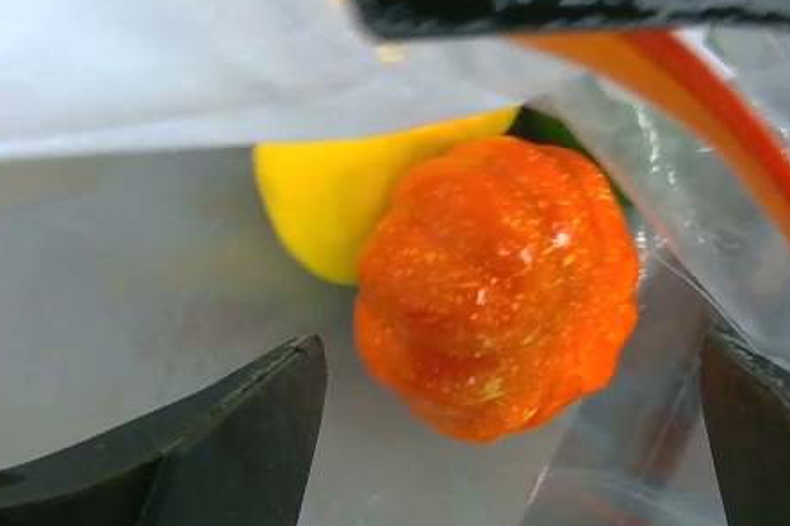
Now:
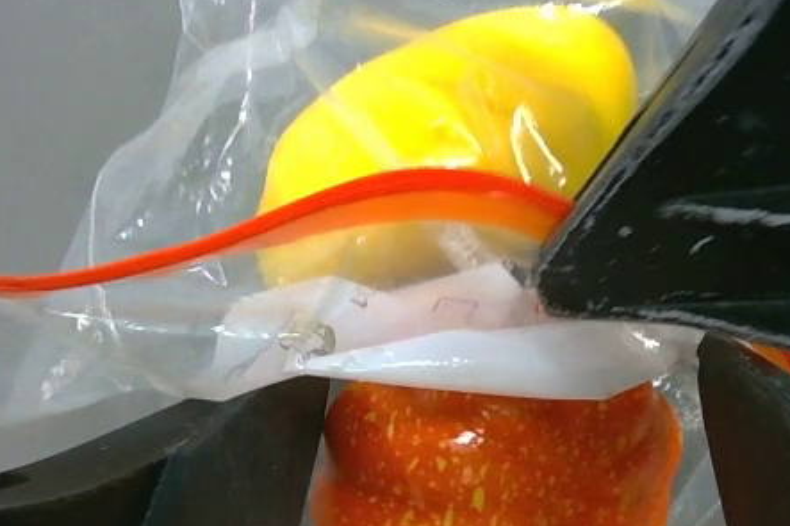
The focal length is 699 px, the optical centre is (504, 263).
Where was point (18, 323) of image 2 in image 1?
out of view
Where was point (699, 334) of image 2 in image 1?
moved
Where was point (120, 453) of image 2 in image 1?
on the gripper
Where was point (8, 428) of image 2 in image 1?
out of view
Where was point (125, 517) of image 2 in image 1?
on the gripper
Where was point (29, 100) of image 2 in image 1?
out of view
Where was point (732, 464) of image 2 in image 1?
on the gripper
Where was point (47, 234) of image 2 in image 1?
out of view
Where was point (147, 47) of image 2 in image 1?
out of view
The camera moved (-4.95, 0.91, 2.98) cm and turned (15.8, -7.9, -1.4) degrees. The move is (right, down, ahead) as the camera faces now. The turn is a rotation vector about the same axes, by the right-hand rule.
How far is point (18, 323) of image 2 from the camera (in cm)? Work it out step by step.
In image 1: out of view, so can't triangulate
Estimated depth ≈ 19.8 cm
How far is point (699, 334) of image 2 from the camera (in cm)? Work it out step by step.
In image 1: it moved, so can't triangulate
Estimated depth ≈ 14.5 cm
